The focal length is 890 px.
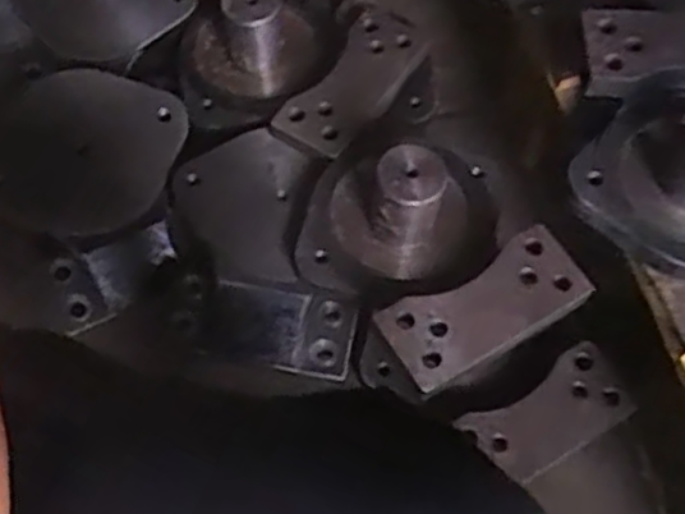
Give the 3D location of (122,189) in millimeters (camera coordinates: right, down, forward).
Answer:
(-175, -53, 701)

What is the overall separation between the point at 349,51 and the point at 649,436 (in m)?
0.397

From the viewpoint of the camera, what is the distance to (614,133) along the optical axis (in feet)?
2.094

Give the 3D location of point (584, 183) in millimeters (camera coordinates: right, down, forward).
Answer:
(166, -50, 616)

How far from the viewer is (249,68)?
76.3 centimetres

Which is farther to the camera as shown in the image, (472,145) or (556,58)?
(472,145)

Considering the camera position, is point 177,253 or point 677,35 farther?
point 177,253

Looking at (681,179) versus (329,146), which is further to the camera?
(329,146)

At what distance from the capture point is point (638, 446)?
0.670m

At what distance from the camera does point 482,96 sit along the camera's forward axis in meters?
0.801

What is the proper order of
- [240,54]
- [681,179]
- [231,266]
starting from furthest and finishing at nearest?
[240,54] > [231,266] > [681,179]

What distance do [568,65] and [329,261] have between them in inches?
9.30

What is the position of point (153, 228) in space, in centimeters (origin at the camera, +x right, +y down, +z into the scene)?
(-15.2, -2.3, 71.0)

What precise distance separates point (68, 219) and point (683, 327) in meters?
0.456

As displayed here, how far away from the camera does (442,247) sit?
0.649 metres

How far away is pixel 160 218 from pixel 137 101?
10.3cm

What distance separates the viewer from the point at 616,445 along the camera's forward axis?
0.669 metres

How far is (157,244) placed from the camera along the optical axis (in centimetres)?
71.3

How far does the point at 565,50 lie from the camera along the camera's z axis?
0.682m

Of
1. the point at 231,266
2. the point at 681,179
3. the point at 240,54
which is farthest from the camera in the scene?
the point at 240,54

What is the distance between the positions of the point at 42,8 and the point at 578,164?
0.499 meters

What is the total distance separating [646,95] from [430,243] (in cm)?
18.1

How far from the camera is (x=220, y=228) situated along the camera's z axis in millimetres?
692
